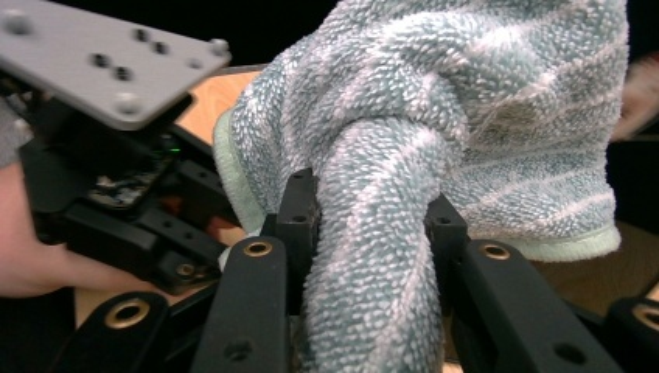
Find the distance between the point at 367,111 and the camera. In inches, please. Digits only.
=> 3.4
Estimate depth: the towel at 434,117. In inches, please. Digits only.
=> 3.4
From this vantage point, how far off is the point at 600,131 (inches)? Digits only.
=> 4.1
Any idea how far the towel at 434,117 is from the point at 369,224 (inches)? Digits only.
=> 1.3
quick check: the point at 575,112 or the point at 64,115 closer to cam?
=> point at 575,112
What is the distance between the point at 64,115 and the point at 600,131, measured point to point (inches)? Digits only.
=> 7.9
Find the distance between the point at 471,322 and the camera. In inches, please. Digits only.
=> 2.6
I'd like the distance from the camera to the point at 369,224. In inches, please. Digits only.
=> 2.9
